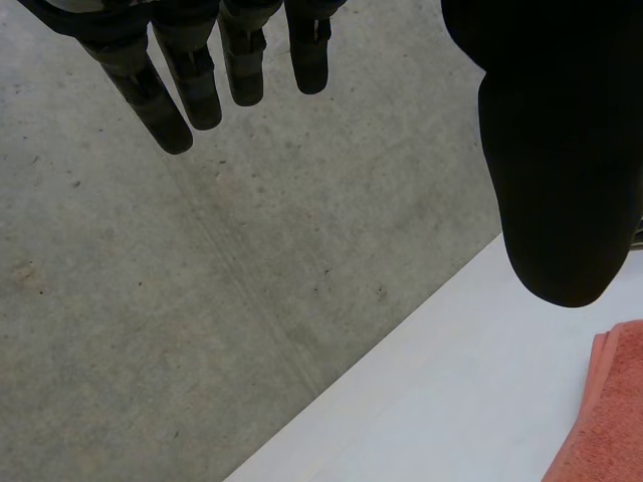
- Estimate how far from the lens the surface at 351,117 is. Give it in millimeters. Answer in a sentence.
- The surface at 351,117 lies at roughly 787 millimeters from the camera.
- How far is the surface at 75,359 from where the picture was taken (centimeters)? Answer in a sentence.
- Seen from the camera, the surface at 75,359 lies at a depth of 53.9 centimeters.
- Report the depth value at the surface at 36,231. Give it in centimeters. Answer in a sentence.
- The surface at 36,231 sits 54.0 centimeters from the camera.
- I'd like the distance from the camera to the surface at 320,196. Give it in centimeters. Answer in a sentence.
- Relative to the camera, the surface at 320,196 sits at a depth of 73.6 centimeters.
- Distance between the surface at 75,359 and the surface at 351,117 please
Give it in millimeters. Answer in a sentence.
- Taking depth into account, the surface at 75,359 and the surface at 351,117 are 624 millimeters apart.
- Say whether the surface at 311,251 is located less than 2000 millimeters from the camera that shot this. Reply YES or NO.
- YES
